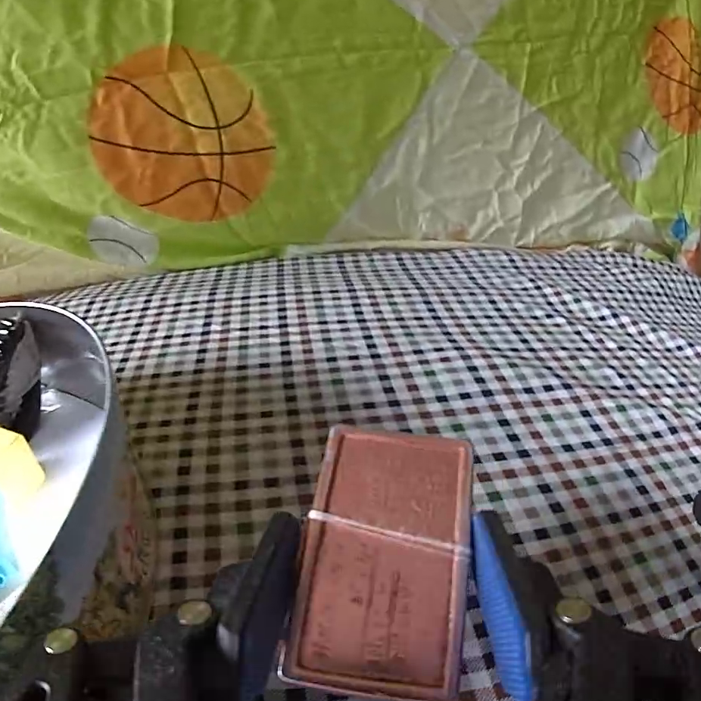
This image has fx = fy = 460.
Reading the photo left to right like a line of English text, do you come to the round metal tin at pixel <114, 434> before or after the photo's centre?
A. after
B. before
B. before

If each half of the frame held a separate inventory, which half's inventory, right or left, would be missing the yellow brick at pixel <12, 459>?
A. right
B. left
A. right

